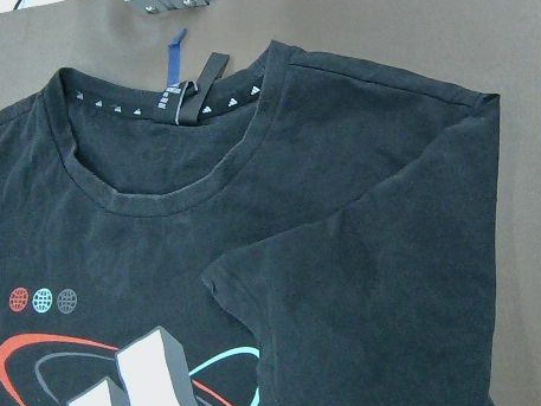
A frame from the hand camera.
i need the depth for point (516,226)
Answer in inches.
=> 11.7 inches
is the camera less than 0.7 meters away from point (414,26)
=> yes
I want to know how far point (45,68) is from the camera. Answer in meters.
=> 0.470 meters
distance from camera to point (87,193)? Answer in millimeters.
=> 415 millimeters
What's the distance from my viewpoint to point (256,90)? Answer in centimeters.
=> 38.2 centimeters
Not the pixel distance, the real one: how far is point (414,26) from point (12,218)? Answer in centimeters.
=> 33.5 centimeters
